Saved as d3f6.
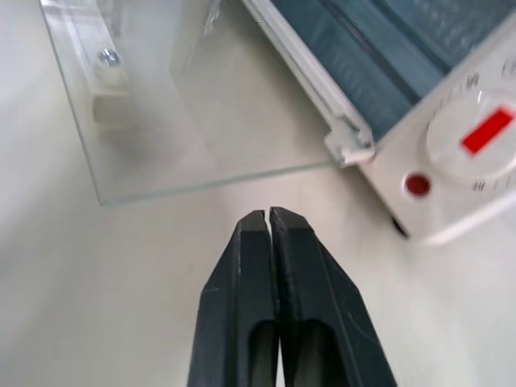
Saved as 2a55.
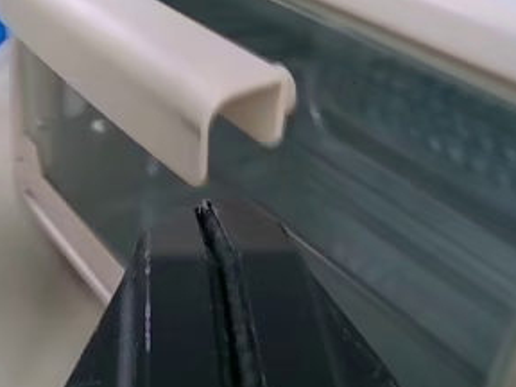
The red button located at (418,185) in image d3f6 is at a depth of 174 mm.
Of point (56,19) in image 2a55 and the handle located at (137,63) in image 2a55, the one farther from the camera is point (56,19) in image 2a55.
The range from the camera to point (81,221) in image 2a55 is 323 mm.
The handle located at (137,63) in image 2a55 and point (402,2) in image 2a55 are 65 mm apart.
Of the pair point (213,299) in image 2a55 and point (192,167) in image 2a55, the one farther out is point (192,167) in image 2a55.
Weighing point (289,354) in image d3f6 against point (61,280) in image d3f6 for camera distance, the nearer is point (289,354) in image d3f6.
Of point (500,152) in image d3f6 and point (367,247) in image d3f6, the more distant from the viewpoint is point (367,247) in image d3f6.
